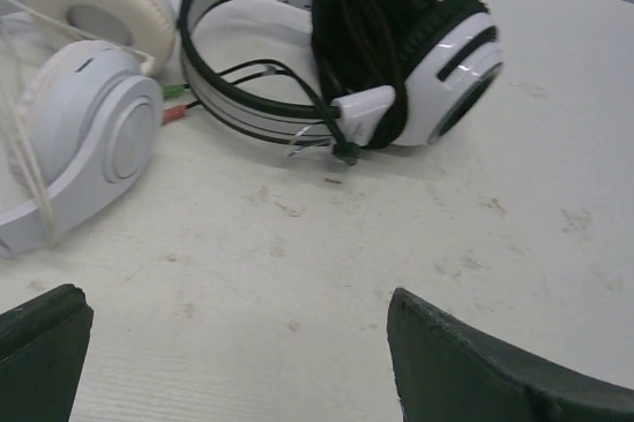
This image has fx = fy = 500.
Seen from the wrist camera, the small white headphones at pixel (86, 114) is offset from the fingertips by 7.1 cm left.
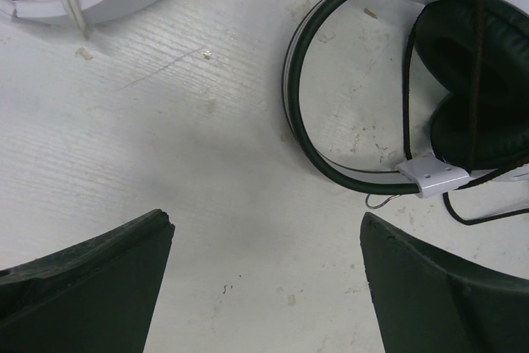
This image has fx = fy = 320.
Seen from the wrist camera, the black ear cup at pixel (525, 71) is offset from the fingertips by 14.4 cm right.
